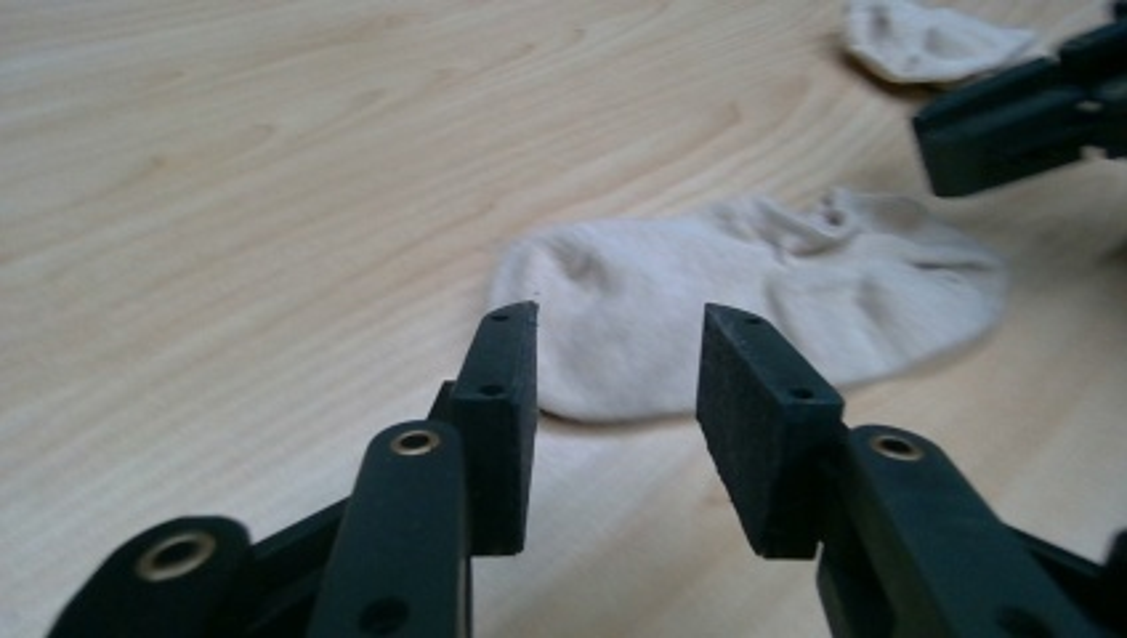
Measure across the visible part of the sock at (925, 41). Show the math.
True span ≈ 10.1 cm
Endpoints: (846, 41), (1032, 41)
Span in pixels = 1032 − 846 = 186 px
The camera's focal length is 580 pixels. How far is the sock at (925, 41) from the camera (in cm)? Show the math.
Depth = focal length × true span ÷ span in pixels = 580 × 10.1 ÷ 186 = 31.5 cm
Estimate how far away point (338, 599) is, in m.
0.05
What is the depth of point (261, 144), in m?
0.23
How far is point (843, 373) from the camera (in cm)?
17.8
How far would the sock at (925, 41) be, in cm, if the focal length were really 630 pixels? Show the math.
Depth = focal length × true span ÷ span in pixels = 630 × 10.1 ÷ 186 = 34.2 cm
